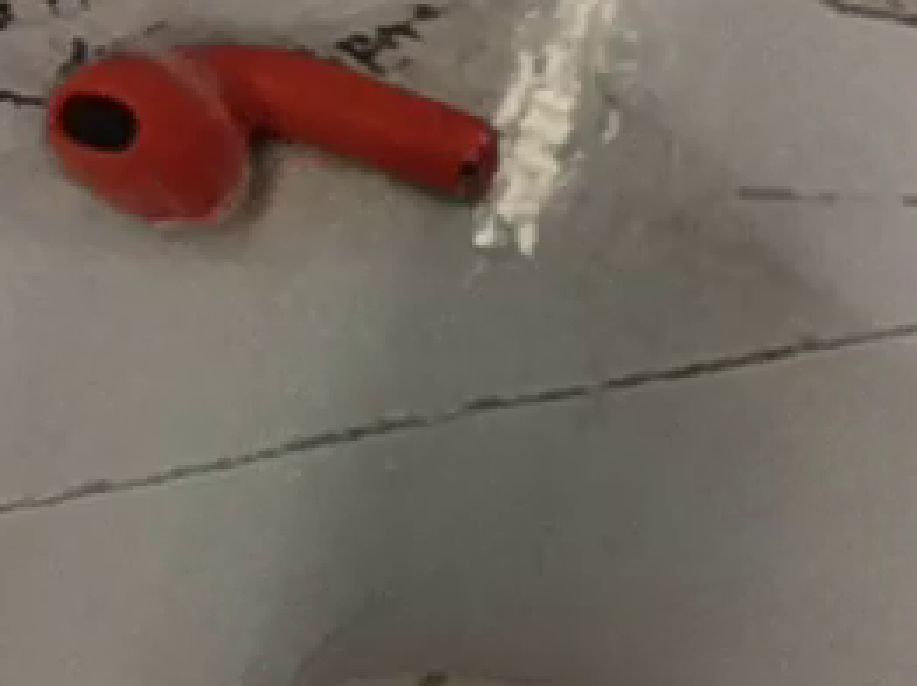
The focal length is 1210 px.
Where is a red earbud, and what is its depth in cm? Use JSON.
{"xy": [159, 131], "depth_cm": 7.7}
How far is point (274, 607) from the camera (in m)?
0.10
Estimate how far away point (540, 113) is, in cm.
9.0
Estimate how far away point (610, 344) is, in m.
0.09
